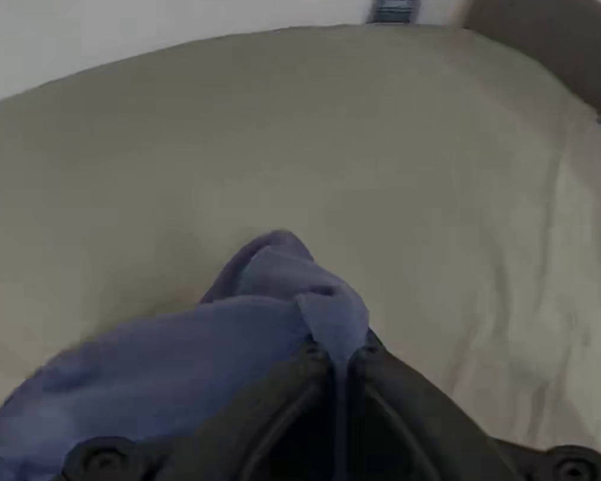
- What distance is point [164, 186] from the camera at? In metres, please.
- About 0.430m.
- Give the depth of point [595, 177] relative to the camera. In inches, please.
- Depth: 19.5in.
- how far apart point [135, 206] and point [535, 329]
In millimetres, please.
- About 527mm apart.
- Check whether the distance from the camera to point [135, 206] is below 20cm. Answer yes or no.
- No
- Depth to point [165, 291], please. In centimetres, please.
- Point [165, 291] sits about 34.7cm away.
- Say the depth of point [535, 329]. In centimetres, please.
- Depth: 34.1cm.
